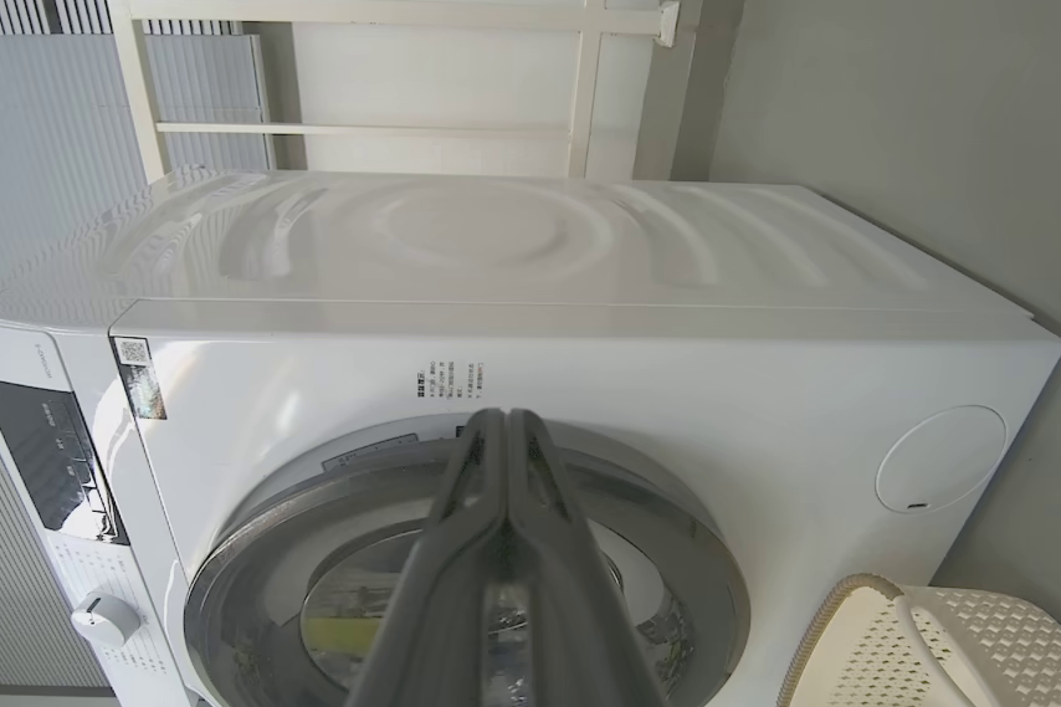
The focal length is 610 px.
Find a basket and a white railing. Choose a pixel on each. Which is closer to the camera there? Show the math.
Basket: at (1015, 690), depth ~ 34.7 cm
White railing: at (584, 19), depth ~ 94.4 cm
Comparison: 34.7 < 94.4
Closer: basket
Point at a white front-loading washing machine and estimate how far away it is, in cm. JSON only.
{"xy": [236, 360], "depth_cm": 38.3}
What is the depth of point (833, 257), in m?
0.499
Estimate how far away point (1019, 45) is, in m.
0.448
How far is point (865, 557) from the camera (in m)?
0.481
